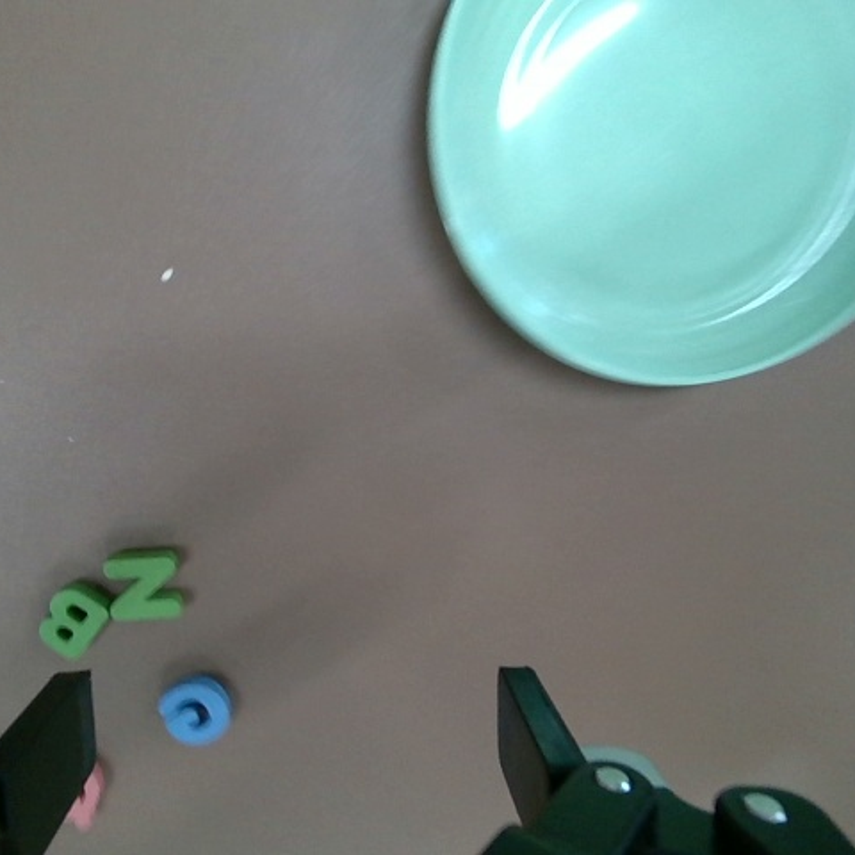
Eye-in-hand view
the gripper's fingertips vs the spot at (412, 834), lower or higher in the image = higher
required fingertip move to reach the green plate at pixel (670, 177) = right 14.5 centimetres; up 14.8 centimetres; forward 12.8 centimetres
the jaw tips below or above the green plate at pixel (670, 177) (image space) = below
